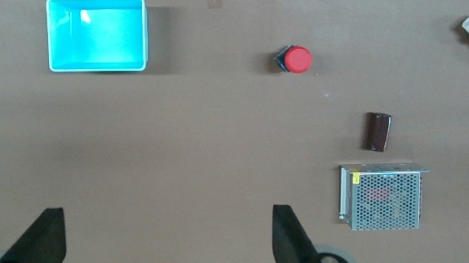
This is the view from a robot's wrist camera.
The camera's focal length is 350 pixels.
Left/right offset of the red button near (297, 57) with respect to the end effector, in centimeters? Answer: right by 16.0 centimeters
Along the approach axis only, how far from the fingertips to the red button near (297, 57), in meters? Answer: approx. 0.348 meters
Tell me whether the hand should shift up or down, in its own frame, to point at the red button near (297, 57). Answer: up
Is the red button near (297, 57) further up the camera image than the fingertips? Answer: yes
